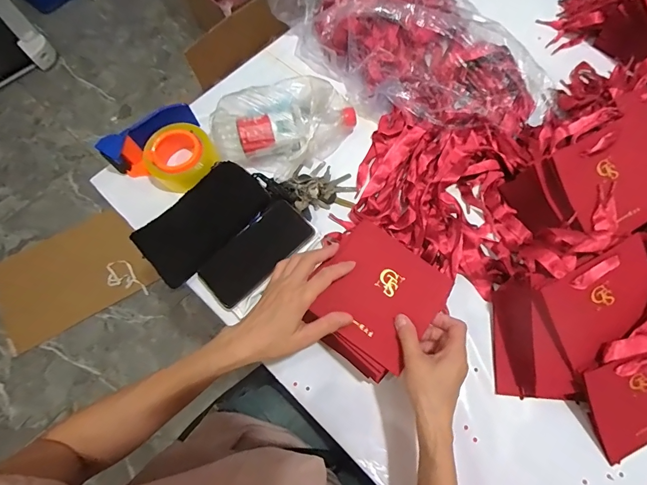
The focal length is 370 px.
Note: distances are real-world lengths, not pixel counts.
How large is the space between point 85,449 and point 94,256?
5.208ft

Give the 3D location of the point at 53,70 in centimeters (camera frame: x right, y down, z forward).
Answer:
(-124.9, -80.1, 183.3)

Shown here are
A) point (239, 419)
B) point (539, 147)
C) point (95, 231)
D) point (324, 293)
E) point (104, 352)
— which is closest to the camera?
point (324, 293)

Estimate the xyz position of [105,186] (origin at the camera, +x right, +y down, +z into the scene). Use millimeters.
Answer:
(-361, -94, 649)

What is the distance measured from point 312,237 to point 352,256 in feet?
0.38

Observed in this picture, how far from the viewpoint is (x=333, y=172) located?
61.2 centimetres

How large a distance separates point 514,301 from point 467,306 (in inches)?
2.54

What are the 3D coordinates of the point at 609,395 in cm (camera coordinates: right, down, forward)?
(35.0, 18.7, 42.5)

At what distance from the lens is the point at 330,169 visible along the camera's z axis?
2.016ft

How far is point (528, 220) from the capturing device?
20.64 inches

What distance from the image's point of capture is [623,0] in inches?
22.72

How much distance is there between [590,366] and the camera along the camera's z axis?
1.372 feet

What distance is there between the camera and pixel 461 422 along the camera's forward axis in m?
0.47

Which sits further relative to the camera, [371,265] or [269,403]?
[269,403]

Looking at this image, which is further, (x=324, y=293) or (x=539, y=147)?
(x=539, y=147)

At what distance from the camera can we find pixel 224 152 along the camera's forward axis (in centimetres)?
60.2

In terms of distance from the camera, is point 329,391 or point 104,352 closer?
point 329,391

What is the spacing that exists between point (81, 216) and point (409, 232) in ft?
5.14

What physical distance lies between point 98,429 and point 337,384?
10.58 inches

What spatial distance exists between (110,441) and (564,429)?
1.735ft

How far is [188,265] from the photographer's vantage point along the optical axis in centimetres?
55.8

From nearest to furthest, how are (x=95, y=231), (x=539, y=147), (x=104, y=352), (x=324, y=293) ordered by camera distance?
(x=324, y=293)
(x=539, y=147)
(x=104, y=352)
(x=95, y=231)

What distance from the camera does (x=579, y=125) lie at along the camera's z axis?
460 mm
